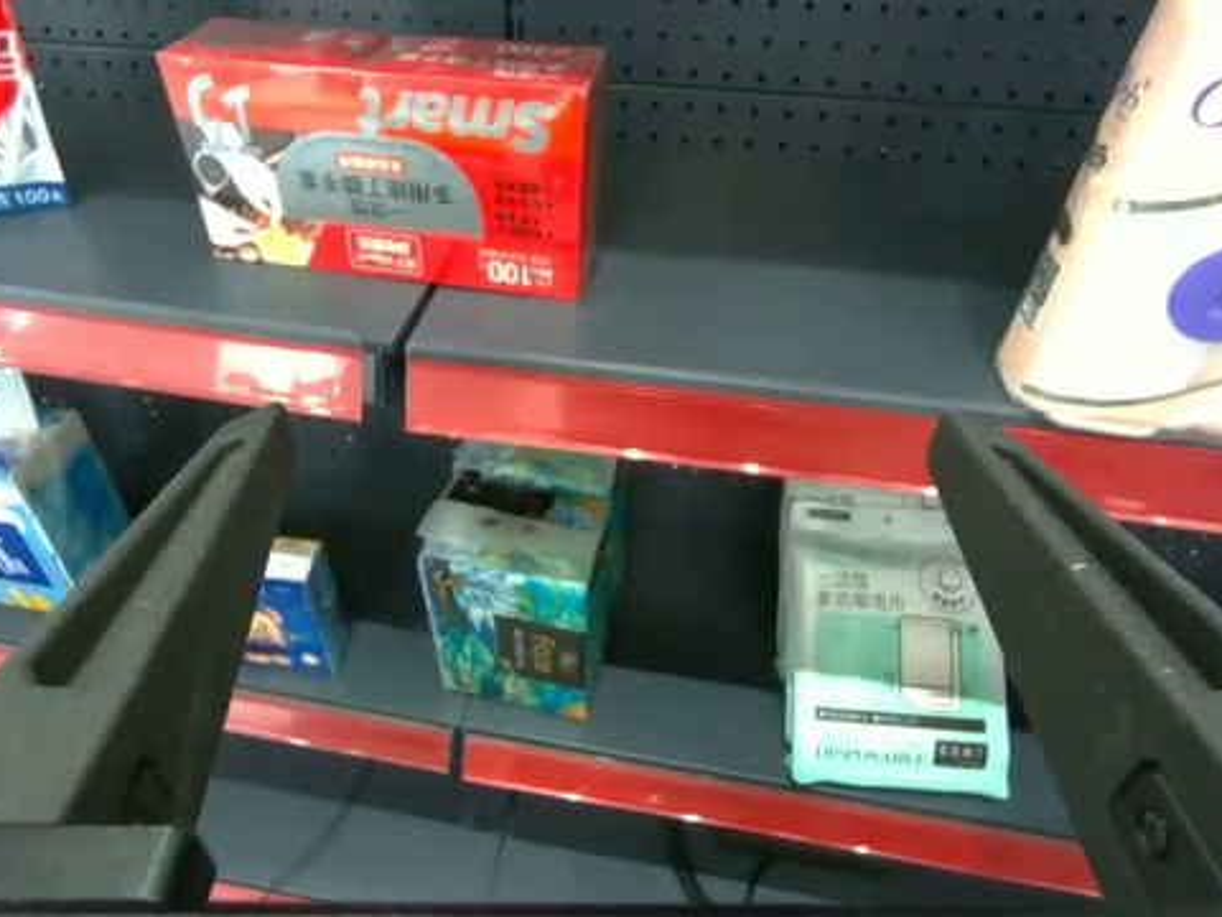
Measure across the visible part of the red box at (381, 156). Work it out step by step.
Real size ≈ 22.8 cm
Edge pixels: (185, 142), (594, 173)
Size in pixels = √((594 − 185)² + (173 − 142)²) = 410 px
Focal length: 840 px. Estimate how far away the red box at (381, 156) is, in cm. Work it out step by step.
Distance = focal length × real size / size in pixels = 840 × 22.8 / 410 = 46.7 cm
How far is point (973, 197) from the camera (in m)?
0.58
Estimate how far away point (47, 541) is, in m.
0.68
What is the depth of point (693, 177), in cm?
60.8
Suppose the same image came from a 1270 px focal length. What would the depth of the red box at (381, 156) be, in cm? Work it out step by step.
Distance = focal length × real size / size in pixels = 1270 × 22.8 / 410 = 70.6 cm
